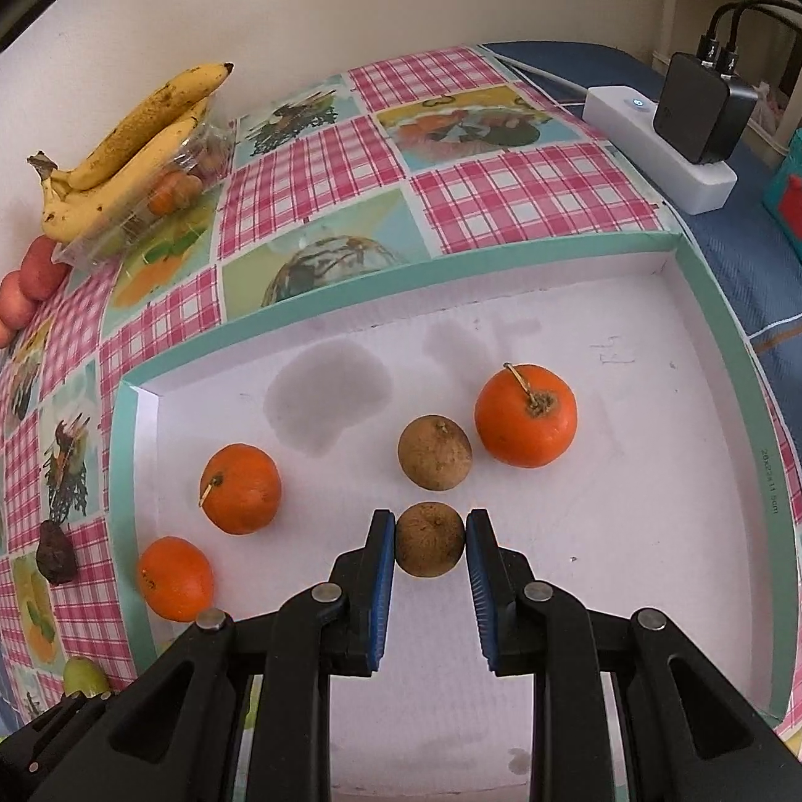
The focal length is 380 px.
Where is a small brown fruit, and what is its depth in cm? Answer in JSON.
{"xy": [429, 540], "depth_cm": 12.2}
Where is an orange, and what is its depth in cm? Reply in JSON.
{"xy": [524, 415], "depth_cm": 11.8}
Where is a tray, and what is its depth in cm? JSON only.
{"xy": [138, 443], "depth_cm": 16.3}
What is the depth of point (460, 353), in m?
0.159
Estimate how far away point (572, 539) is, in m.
0.133
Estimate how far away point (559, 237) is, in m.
0.134
